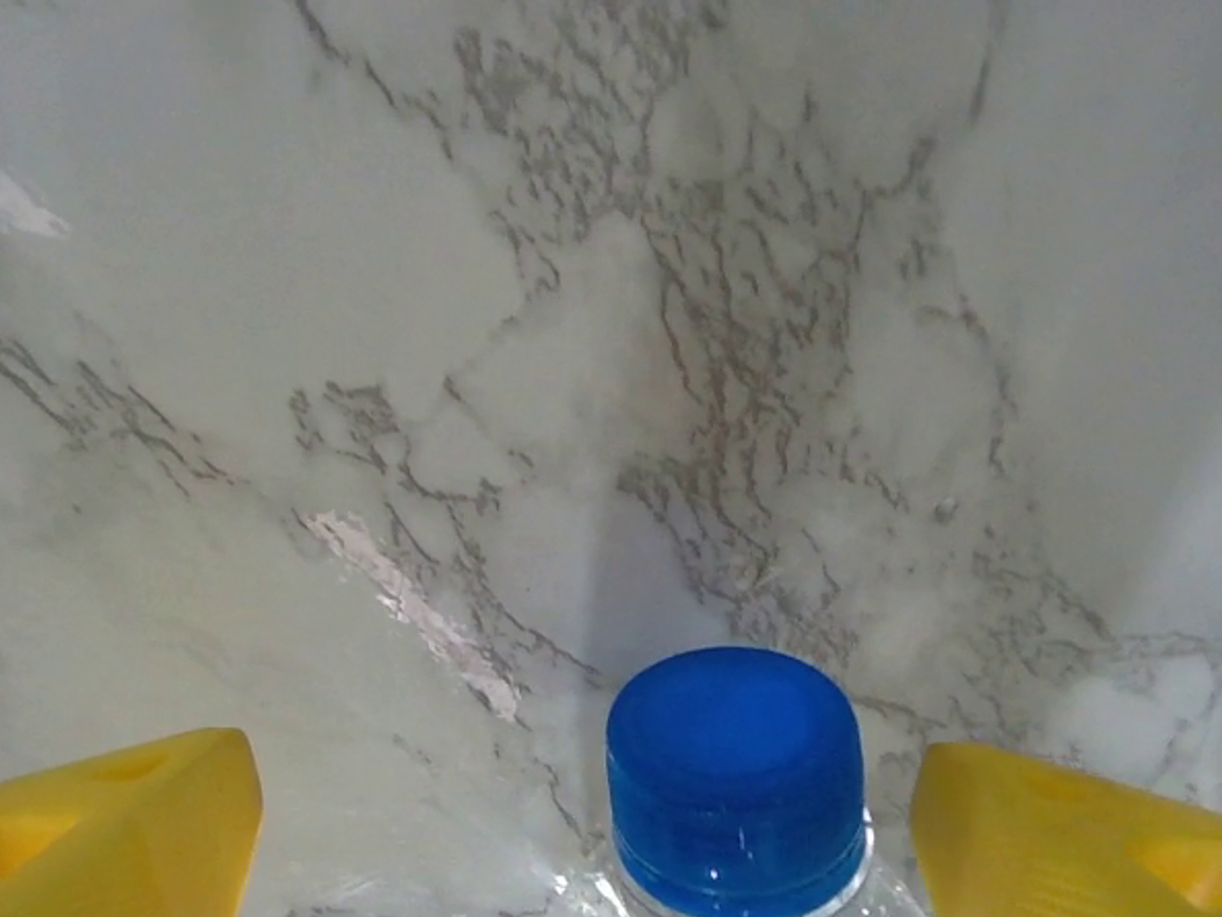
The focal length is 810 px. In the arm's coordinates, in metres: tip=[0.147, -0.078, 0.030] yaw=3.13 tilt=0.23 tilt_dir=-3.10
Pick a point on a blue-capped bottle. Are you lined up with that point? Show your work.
Blue-capped bottle: pixel (738, 876)
Spot straight below the gripper: (537, 638)
Error right in the picture ≈ 0.015 m
Error up in the picture ≈ -0.007 m
Picture right, in the arm's axes = (cos(yaw), sin(yaw)) = (cos(3.13), sin(3.13)) = (-1.000, 0.012)
Picture up, in the arm's axes = (-sin(yaw), cos(yaw)) = (-0.012, -1.000)
Move = error right * picture right + error up * picture up = 0.015 * (-1.000, 0.012) + (-0.007) * (-0.012, -1.000) = (-0.015, 0.007) m
Goal = tip + move = (0.147, -0.078) + (-0.015, 0.007) = (0.132, -0.071) m
Distance to move = sqrt((-0.015)^2 + 0.007^2) = 0.017 m
Lined up (within 0.02 m)? 0.017 < 0.02, so yes
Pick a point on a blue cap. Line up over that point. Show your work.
Blue cap: pixel (734, 742)
Spot straight below the gripper: (537, 638)
Error right in the picture ≈ 0.018 m
Error up in the picture ≈ 0.003 m
Picture right, in the arm's axes = (cos(yaw), sin(yaw)) = (cos(3.13), sin(3.13)) = (-1.000, 0.012)
Picture up, in the arm's axes = (-sin(yaw), cos(yaw)) = (-0.012, -1.000)
Move = error right * picture right + error up * picture up = 0.018 * (-1.000, 0.012) + 0.003 * (-0.012, -1.000) = (-0.018, -0.003) m
Goal = tip + move = (0.147, -0.078) + (-0.018, -0.003) = (0.129, -0.081) m
Distance to move = sqrt((-0.018)^2 + (-0.003)^2) = 0.018 m
Lined up to begin with (within 0.02 m)? 0.018 < 0.02, so yes
